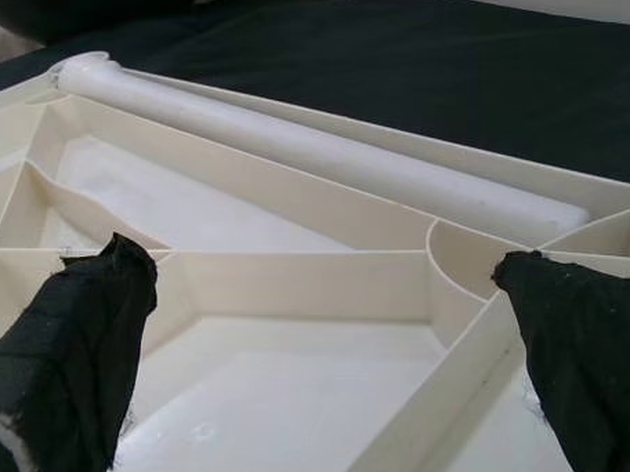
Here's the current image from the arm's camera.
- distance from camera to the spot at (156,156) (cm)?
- Maybe 34.6 centimetres.
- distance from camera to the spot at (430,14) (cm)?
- Maybe 51.8 centimetres.
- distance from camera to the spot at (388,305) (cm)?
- Maybe 20.4 centimetres.
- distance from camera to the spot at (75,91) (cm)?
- Maybe 42.3 centimetres.
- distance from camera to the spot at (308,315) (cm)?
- Maybe 21.3 centimetres.
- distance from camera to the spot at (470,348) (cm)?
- Maybe 16.4 centimetres.
